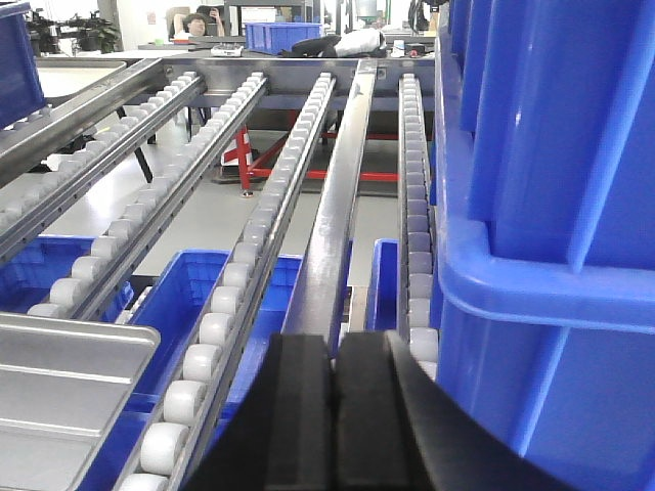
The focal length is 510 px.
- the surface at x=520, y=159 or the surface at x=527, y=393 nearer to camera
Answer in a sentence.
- Of the surface at x=520, y=159 and the surface at x=527, y=393, the one in front from the camera's view is the surface at x=520, y=159.
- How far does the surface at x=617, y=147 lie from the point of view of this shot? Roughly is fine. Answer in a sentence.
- The z-distance from the camera to the surface at x=617, y=147 is 178 millimetres.
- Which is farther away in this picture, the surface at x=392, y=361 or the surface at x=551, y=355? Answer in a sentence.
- Out of the surface at x=392, y=361 and the surface at x=551, y=355, the one further from the camera is the surface at x=551, y=355.
